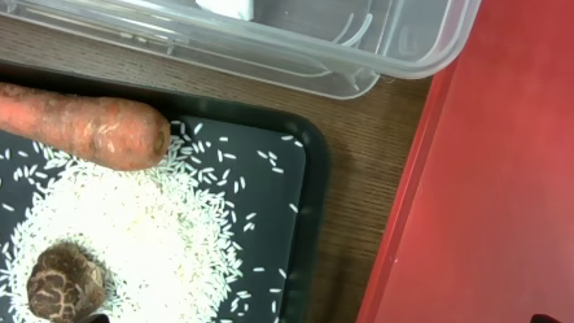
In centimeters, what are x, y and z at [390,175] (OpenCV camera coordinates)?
(6.3, 0.9, 24.9)

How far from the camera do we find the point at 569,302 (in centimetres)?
25.1

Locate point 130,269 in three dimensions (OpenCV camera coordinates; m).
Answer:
(-0.090, 0.063, 0.248)

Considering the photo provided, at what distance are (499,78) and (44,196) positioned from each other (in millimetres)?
271

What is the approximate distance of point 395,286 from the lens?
25.1 centimetres

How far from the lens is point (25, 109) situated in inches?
8.64

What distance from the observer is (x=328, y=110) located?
0.806ft

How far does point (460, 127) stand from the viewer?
9.64 inches

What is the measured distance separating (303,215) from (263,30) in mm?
129

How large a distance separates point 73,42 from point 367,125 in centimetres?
16.9

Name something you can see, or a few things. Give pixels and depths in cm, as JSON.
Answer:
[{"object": "orange carrot", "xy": [36, 118], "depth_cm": 21.8}]

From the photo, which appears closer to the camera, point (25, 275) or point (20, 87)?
point (20, 87)

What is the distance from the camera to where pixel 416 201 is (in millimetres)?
248

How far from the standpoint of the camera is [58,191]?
0.246m

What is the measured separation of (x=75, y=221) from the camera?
0.808 ft

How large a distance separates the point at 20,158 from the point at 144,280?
3.77 inches

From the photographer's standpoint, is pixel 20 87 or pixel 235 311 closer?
pixel 20 87
